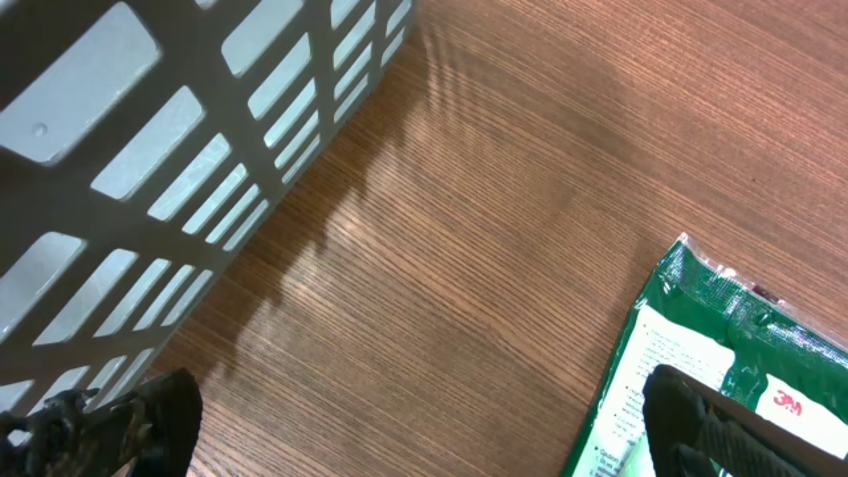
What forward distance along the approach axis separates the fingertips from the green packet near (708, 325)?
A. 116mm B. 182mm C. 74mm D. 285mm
A
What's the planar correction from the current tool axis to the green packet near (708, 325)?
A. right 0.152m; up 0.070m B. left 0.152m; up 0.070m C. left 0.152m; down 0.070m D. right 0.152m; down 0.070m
D
